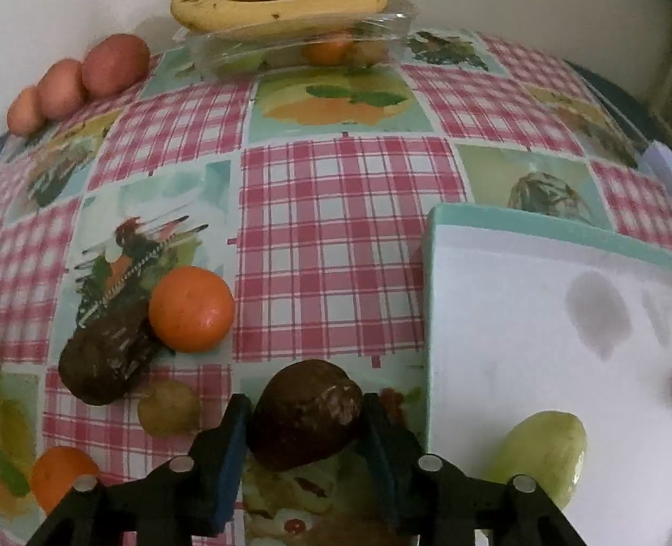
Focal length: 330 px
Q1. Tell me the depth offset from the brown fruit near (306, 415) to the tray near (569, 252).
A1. By about 5.5 cm.

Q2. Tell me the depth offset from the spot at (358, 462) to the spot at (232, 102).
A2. By about 9.7 cm.

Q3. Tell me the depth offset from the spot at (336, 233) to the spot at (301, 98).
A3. By about 4.8 cm.

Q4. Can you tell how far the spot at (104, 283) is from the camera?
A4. 15.0 cm.

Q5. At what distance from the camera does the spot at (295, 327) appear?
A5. 13.8 cm.

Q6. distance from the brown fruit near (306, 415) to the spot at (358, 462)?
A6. Somewhere around 4.4 cm.

